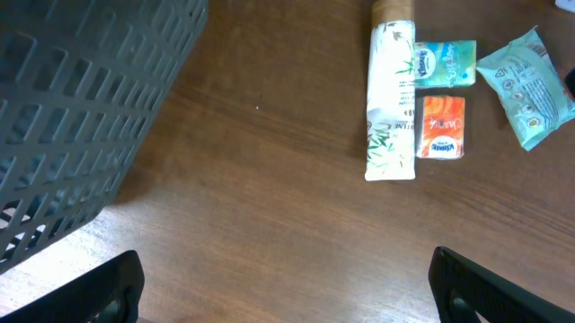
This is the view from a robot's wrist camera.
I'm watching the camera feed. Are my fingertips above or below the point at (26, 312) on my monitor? Above.
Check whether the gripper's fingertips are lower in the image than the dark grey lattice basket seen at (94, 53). Yes.
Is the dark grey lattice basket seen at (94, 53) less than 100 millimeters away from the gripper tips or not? No.
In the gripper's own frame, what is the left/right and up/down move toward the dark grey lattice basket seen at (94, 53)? Left 133 millimeters and up 52 millimeters.
